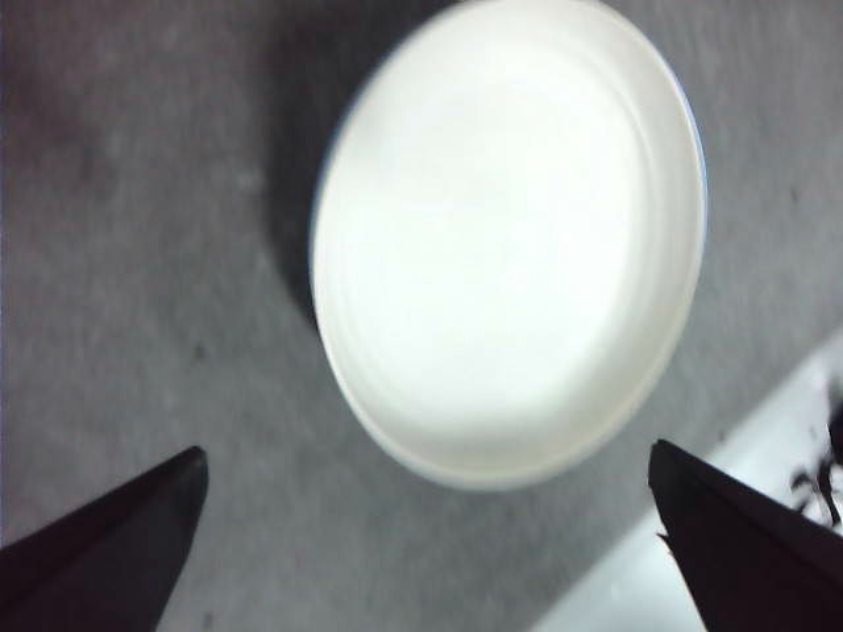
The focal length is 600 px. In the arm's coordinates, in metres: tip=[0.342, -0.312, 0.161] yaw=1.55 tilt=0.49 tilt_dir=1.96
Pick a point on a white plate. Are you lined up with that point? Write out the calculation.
White plate: pixel (507, 229)
Where the gripper would land: (289, 340)
Error right in the image ≈ 0.097 m
Error up in the image ≈ 0.043 m
Image right, in the arm's axes = (cos(yaw), sin(yaw)) = (cos(1.55), sin(1.55)) = (0.021, 1.000)
Image up, in the arm's axes = (-sin(yaw), cos(yaw)) = (-1.000, 0.021)
Move = error right * image right + error up * image up = 0.097 * (0.021, 1.000) + 0.043 * (-1.000, 0.021) = (-0.041, 0.098) m
Target = tip + move = (0.342, -0.312) + (-0.041, 0.098) = (0.301, -0.214) m
Length of the move = sqrt((-0.041)^2 + 0.098^2) = 0.106 m
Lined up (within 0.02 m)? 0.106 >= 0.02, so no
